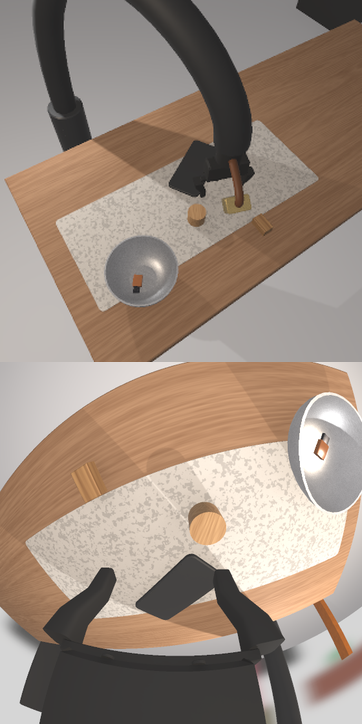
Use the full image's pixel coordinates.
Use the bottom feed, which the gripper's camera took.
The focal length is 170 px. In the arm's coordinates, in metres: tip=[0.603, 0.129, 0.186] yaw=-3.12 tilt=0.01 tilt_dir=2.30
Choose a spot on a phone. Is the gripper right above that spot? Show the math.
Phone: at (179, 588)
Going straight down, the gripper lands at: (169, 512)
Gap right in the image ≈ 0.010 m
Gap up in the image ≈ -0.120 m
Image right, in the arm's axes = (cos(yaw), sin(yaw)) = (cos(-3.12), sin(-3.12)) = (-1.000, -0.022)
Image up, in the arm's axes = (-sin(yaw), cos(yaw)) = (0.022, -1.000)
Move = gap right × image right + gap up × image up = 0.010 × (-1.000, -0.022) + (-0.120) × (0.022, -1.000) = (-0.013, 0.120) m
New position = tip + move = (0.603, 0.129) + (-0.013, 0.120) = (0.590, 0.249) m
Distance to move = √((-0.013)² + 0.120²) = 0.121 m
Lined up (within 0.02 m)? 0.121 ≥ 0.02, so no
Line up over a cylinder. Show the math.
Cylinder: at (206, 524)
Going straight down, the gripper lands at: (169, 512)
Gap right in the image ≈ 0.038 m
Gap up in the image ≈ 0.000 m
Image right, in the arm's axes = (cos(yaw), sin(yaw)) = (cos(-3.12), sin(-3.12)) = (-1.000, -0.022)
Image up, in the arm's axes = (-sin(yaw), cos(yaw)) = (0.022, -1.000)
Move = gap right × image right + gap up × image up = 0.038 × (-1.000, -0.022) + 0.000 × (0.022, -1.000) = (-0.038, -0.001) m
New position = tip + move = (0.603, 0.129) + (-0.038, -0.001) = (0.565, 0.128) m
Distance to move = √((-0.038)² + (-0.001)²) = 0.038 m
Already lined up (within 0.02 m)? 0.038 ≥ 0.02, so no
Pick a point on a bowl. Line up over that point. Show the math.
Bowl: at (337, 467)
Going straight down, the gripper lands at: (169, 512)
Gap right in the image ≈ 0.222 m
Gap up in the image ≈ 0.088 m
Image right, in the arm's axes = (cos(yaw), sin(yaw)) = (cos(-3.12), sin(-3.12)) = (-1.000, -0.022)
Image up, in the arm's axes = (-sin(yaw), cos(yaw)) = (0.022, -1.000)
Move = gap right × image right + gap up × image up = 0.222 × (-1.000, -0.022) + 0.088 × (0.022, -1.000) = (-0.220, -0.093) m
New position = tip + move = (0.603, 0.129) + (-0.220, -0.093) = (0.383, 0.036) m
Distance to move = √((-0.220)² + (-0.093)²) = 0.239 m
Already lined up (within 0.02 m)? 0.239 ≥ 0.02, so no
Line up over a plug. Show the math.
Plug: at (322, 447)
Going straight down, the gripper lands at: (169, 512)
Gap right in the image ≈ 0.184 m
Gap up in the image ≈ 0.105 m
Image right, in the arm's axes = (cos(yaw), sin(yaw)) = (cos(-3.12), sin(-3.12)) = (-1.000, -0.022)
Image up, in the arm's axes = (-sin(yaw), cos(yaw)) = (0.022, -1.000)
Move = gap right × image right + gap up × image up = 0.184 × (-1.000, -0.022) + 0.105 × (0.022, -1.000) = (-0.182, -0.109) m
New position = tip + move = (0.603, 0.129) + (-0.182, -0.109) = (0.421, 0.020) m
Distance to move = √((-0.182)² + (-0.109)²) = 0.212 m
Already lined up (within 0.02 m)? 0.212 ≥ 0.02, so no
